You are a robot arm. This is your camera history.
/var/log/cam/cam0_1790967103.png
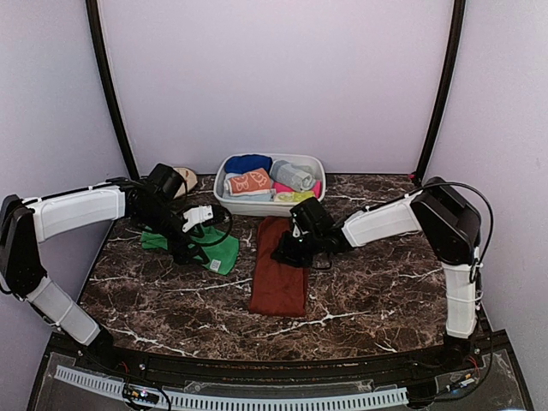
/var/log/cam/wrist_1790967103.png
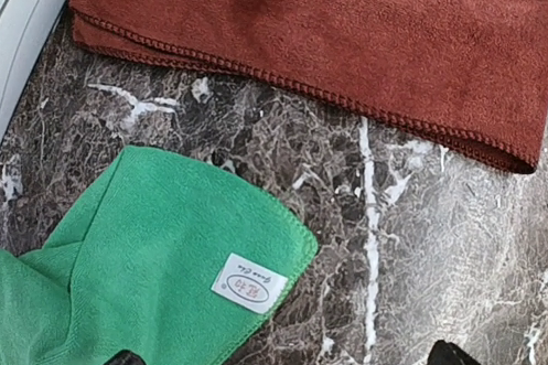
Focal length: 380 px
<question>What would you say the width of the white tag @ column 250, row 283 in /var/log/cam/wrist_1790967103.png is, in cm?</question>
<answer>3.5 cm</answer>
